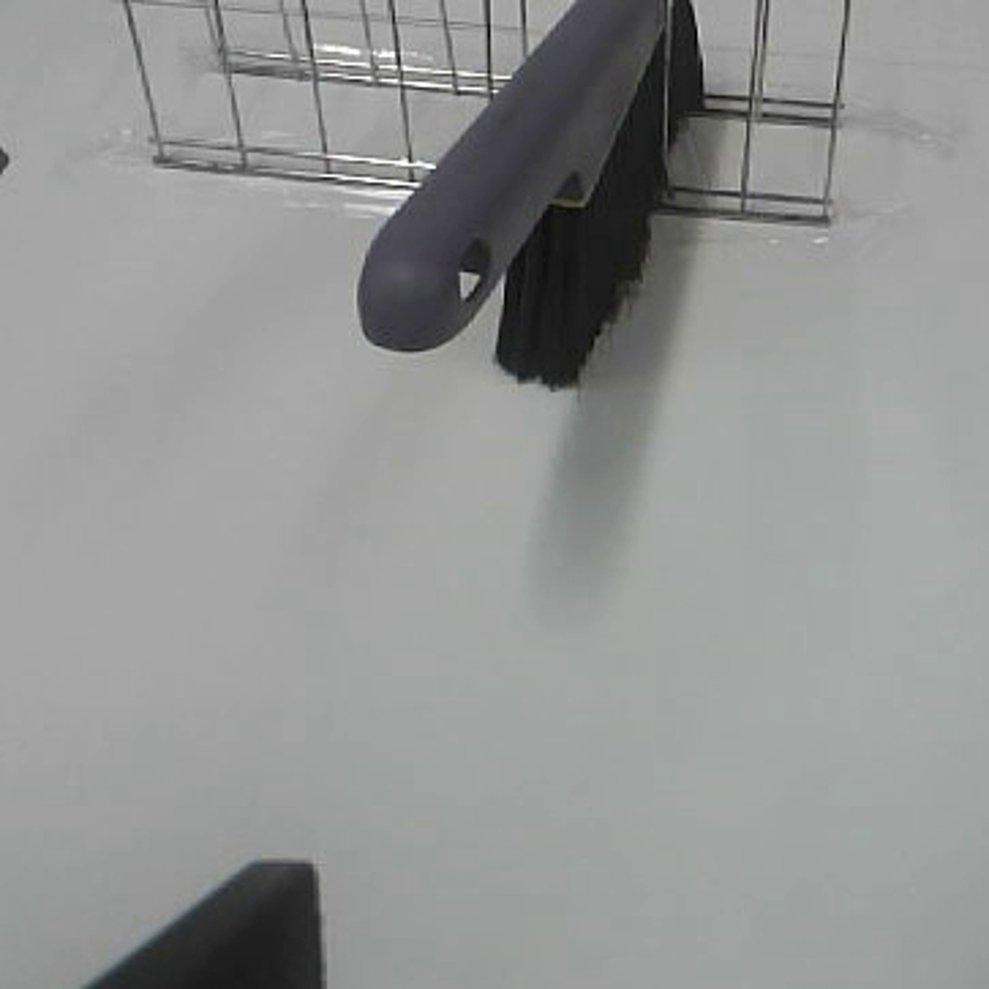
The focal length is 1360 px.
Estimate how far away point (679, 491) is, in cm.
47.9
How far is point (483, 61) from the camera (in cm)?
66.0
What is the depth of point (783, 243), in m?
0.576
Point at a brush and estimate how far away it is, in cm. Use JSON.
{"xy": [538, 202], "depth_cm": 36.7}
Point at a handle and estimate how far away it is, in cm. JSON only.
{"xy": [529, 151], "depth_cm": 35.9}
